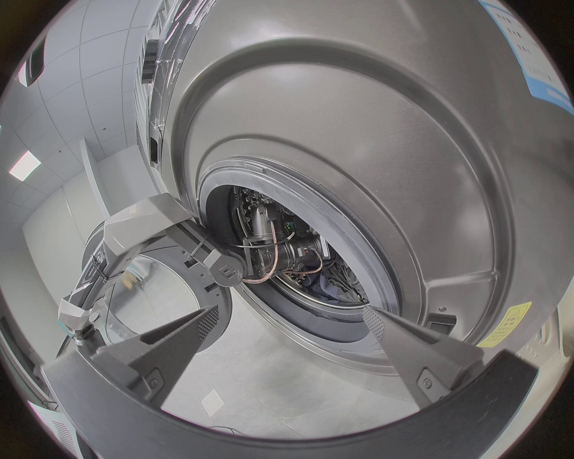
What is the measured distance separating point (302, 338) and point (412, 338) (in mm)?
295

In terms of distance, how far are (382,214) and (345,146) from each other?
0.04 m

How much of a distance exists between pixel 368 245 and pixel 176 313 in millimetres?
1226

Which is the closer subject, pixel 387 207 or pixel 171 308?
pixel 387 207

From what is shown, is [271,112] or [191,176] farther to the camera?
[191,176]

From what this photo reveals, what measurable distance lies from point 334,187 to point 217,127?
10.7 cm

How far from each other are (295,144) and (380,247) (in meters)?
0.07

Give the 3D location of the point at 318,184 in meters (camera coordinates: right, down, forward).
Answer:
(0.017, -0.025, 0.085)

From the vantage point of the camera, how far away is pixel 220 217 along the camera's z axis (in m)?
0.27

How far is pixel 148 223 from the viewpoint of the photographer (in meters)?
0.17

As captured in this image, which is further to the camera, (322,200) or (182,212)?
(182,212)

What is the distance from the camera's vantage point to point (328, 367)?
407 millimetres

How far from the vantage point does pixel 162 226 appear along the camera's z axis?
0.18 meters

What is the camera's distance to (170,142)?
164mm

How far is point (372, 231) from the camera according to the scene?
78 mm

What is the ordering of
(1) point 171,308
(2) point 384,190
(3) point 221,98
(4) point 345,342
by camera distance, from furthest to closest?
(1) point 171,308, (4) point 345,342, (3) point 221,98, (2) point 384,190

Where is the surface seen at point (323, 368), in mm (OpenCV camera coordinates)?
(123, 475, 411)

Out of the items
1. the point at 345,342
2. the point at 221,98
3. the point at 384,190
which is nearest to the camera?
the point at 384,190

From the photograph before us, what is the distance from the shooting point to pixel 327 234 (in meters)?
0.10

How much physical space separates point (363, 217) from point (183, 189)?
0.29 metres

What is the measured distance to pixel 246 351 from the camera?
0.57 meters

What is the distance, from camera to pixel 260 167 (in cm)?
10.1

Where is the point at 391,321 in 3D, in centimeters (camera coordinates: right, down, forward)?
(5.8, 5.1, 6.9)
